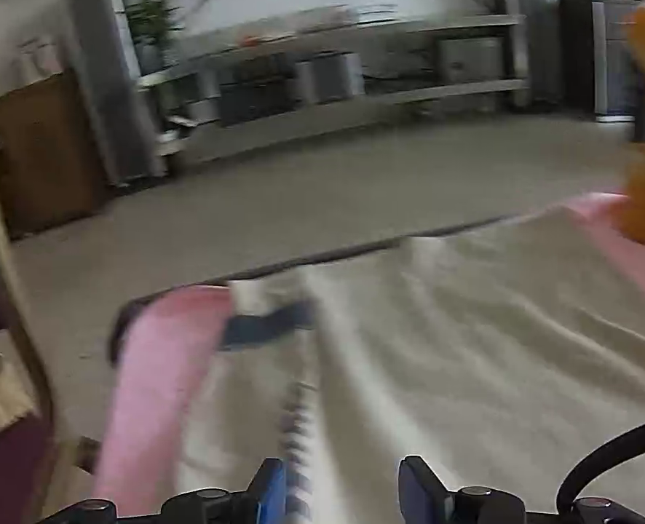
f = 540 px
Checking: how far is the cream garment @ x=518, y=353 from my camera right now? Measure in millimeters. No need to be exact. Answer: About 398 millimeters
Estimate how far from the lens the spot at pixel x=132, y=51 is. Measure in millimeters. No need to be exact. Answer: About 1985 millimeters
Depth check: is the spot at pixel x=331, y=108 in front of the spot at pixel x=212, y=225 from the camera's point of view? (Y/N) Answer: N
